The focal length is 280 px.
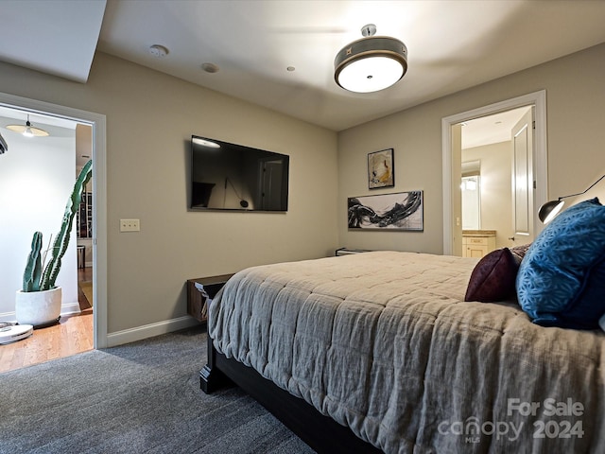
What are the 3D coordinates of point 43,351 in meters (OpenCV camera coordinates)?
(-2.31, 1.11, 2.50)

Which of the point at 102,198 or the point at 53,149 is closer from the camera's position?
the point at 102,198

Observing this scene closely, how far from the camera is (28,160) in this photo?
3445 millimetres

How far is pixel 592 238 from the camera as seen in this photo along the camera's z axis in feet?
2.46

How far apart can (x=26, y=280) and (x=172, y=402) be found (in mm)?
2694

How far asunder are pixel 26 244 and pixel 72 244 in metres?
0.43

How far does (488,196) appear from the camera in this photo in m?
5.41

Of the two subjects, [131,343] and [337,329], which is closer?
[337,329]

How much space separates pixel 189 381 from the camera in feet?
6.35

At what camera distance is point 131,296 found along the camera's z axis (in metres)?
2.62

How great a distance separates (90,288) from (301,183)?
4386mm

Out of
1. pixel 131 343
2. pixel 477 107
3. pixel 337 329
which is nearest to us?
pixel 337 329

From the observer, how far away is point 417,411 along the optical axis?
87 centimetres

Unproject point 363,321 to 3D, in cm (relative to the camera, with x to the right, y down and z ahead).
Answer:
(23, 35, 104)

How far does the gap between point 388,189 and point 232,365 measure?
307 centimetres

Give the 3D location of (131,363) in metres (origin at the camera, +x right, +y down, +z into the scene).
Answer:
(-1.34, 1.07, 2.20)

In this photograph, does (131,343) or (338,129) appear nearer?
(131,343)

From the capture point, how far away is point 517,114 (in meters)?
3.82

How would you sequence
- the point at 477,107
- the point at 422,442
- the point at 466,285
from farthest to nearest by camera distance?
the point at 477,107 → the point at 466,285 → the point at 422,442

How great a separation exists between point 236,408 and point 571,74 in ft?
12.5

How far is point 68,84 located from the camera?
91.4 inches

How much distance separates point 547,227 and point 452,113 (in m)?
2.74

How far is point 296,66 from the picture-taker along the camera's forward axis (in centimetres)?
268
